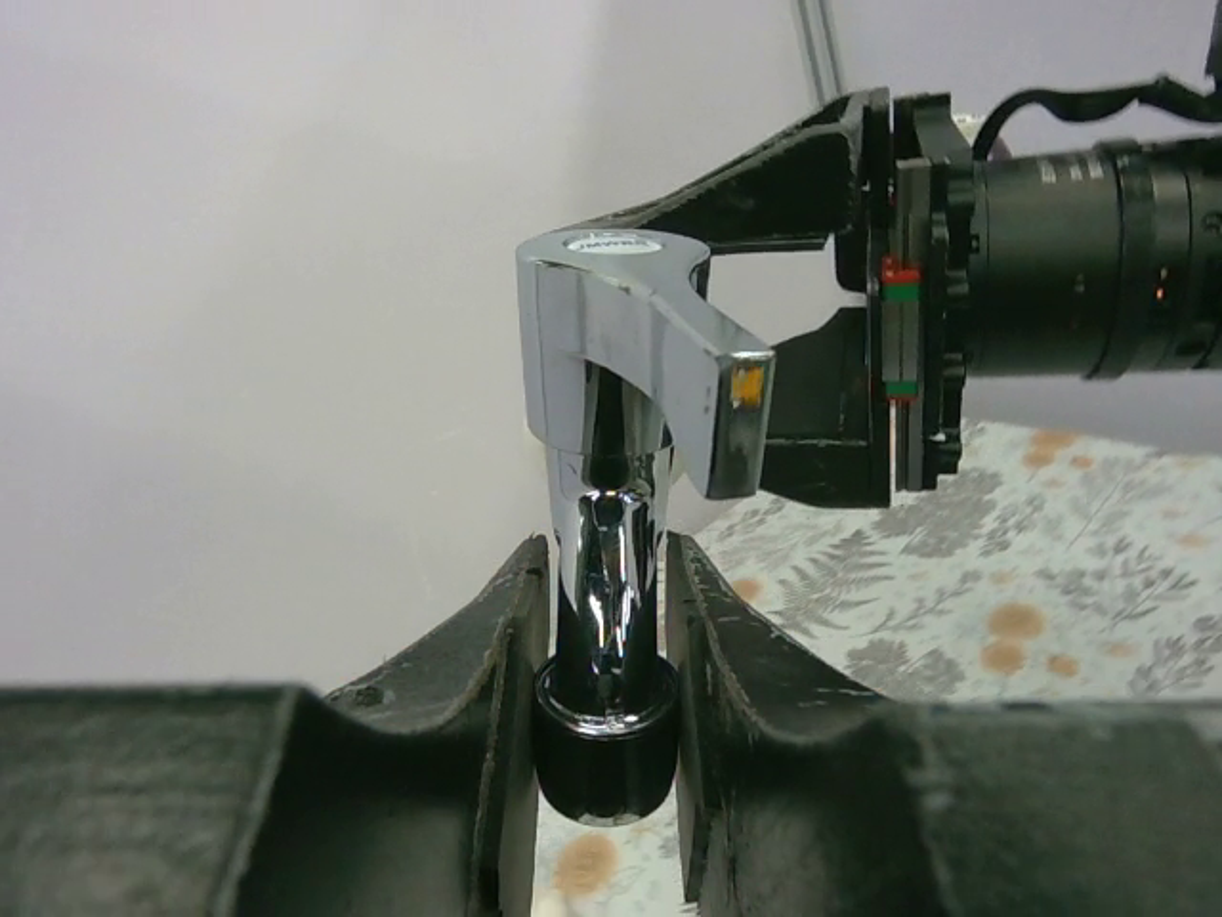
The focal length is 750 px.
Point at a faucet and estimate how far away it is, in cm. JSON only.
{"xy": [638, 373], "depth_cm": 10.1}
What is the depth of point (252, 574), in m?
0.592
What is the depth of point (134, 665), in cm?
55.6
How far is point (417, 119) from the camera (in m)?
0.603
